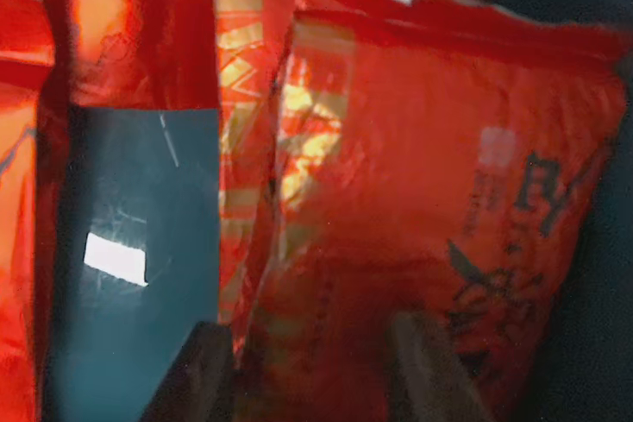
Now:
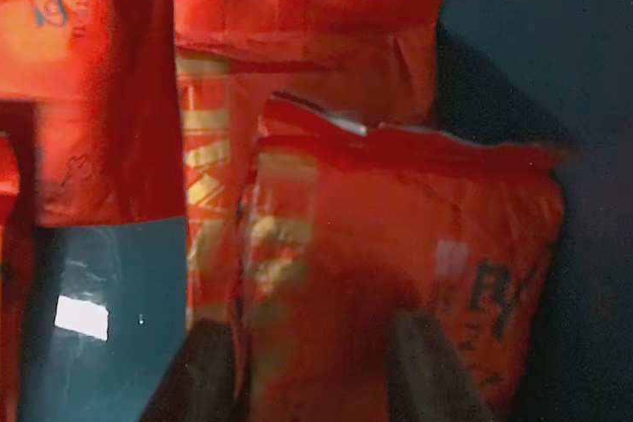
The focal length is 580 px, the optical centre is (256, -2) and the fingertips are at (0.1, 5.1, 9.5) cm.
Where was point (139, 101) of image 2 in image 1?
out of view
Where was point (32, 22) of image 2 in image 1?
out of view
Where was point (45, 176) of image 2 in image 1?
[80, 54]
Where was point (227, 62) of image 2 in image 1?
out of view
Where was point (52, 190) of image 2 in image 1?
[87, 69]
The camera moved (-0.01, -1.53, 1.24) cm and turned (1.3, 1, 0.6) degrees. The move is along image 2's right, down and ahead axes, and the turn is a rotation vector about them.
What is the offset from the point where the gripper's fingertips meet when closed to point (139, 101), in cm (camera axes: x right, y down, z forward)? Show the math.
Same point in image 1: out of view, so can't triangulate
Depth by eye: about 11.3 cm
Right of the camera = (x - centre x) * depth / focal length = (139 - 256) * 11.3 / 580 = -2.3 cm
Down from the camera = (y - centre y) * depth / focal length = (101 - (-2)) * 11.3 / 580 = 2.0 cm
Offset = (right, down, depth) - fingertips = (-2.3, 2.0, 11.3) - (0.1, 5.1, 9.5) = (-2.4, -3.1, 1.8) cm
Between the fingers? no
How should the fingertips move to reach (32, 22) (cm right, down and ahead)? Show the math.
Same point in image 1: out of view, so can't triangulate
Depth by eye: about 10.6 cm
Right of the camera = (x - centre x) * depth / focal length = (32 - 256) * 10.6 / 580 = -4.1 cm
Down from the camera = (y - centre y) * depth / focal length = (22 - (-2)) * 10.6 / 580 = 0.4 cm
Offset = (right, down, depth) - fingertips = (-4.1, 0.4, 10.6) - (0.1, 5.1, 9.5) = (-4.2, -4.7, 1.1) cm
Between the fingers? no
